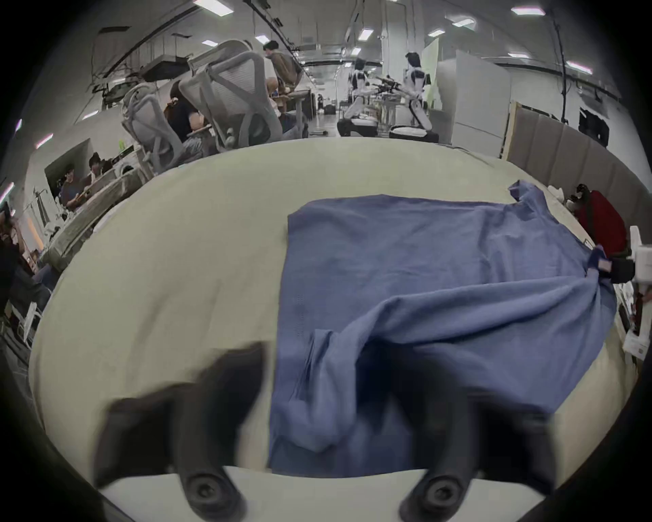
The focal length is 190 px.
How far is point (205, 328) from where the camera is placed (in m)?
0.139

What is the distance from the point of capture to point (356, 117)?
2.922m

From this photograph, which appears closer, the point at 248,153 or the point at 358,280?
the point at 358,280

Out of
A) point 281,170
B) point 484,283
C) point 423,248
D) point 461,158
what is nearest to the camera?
point 484,283

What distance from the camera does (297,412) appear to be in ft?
0.344

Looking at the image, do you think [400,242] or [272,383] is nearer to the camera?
[272,383]

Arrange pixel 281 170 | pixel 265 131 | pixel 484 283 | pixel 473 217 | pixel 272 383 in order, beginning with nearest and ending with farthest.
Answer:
pixel 272 383 < pixel 484 283 < pixel 473 217 < pixel 281 170 < pixel 265 131

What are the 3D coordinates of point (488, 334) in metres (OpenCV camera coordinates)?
(0.154, 0.070, 0.134)

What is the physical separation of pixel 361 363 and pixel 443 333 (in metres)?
0.075

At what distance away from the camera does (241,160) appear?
0.529 metres

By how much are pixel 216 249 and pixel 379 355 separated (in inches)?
8.31

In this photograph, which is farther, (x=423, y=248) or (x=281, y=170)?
(x=281, y=170)

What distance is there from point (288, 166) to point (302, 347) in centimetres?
41.9

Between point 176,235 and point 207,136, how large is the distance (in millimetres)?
1319

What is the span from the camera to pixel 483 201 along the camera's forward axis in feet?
0.937

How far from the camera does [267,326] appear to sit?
0.466ft

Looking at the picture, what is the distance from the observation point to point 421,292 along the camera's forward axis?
0.151 m

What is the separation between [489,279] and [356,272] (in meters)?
0.140

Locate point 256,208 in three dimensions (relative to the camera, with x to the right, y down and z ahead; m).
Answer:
(-0.107, -0.081, 0.277)

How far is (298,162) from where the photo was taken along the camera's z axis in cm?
43.8

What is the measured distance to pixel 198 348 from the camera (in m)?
0.126

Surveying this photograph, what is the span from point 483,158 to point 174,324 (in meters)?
1.066

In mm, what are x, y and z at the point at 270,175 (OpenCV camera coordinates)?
(-122, -185, 380)
